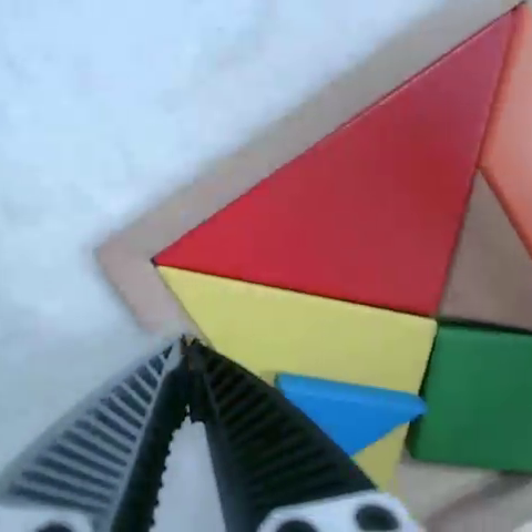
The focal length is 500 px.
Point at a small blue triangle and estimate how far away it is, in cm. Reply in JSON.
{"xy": [349, 403], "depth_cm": 11.5}
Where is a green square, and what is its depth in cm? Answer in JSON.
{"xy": [494, 395], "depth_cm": 11.6}
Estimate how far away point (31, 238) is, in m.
0.12
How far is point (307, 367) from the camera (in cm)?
11.7
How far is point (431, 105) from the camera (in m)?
0.10
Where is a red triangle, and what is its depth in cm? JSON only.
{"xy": [349, 211], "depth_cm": 10.9}
